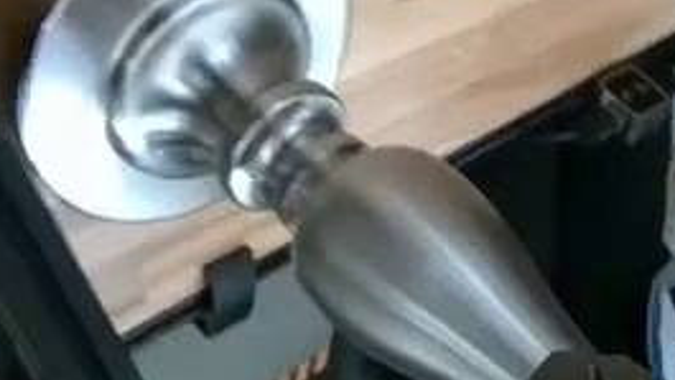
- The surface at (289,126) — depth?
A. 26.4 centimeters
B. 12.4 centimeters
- A
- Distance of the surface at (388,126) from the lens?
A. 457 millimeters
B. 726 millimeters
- A
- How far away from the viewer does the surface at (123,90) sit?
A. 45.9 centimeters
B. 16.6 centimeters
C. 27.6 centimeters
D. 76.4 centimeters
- C
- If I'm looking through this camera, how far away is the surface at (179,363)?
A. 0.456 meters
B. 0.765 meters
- A
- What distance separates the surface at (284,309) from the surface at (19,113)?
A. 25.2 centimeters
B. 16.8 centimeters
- A
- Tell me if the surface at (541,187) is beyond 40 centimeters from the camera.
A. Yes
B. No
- A
